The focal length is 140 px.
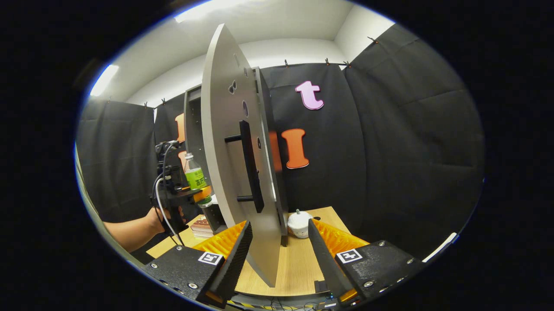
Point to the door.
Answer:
(227, 172)

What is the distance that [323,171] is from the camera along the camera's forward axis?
3.080 feet

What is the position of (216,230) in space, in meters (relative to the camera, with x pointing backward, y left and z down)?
(-0.521, 0.288, 0.381)

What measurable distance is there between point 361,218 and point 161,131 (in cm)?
201.0

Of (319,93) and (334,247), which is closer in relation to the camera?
(334,247)

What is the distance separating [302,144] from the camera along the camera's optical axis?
940mm

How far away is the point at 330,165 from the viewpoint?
3.072 feet

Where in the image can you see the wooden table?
[298,268]

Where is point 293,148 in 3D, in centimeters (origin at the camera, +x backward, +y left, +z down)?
(-94.0, -10.3, -8.2)

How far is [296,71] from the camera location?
945mm

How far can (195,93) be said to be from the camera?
1.703ft

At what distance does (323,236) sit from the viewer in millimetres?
98

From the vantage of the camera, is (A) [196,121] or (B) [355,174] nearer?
(A) [196,121]

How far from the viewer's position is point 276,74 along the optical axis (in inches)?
37.11

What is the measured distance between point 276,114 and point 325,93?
0.440 meters

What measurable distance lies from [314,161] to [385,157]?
545mm

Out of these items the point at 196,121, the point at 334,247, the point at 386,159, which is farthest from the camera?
the point at 386,159

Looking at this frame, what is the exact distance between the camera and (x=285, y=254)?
457 mm

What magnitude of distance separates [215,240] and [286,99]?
103.8cm
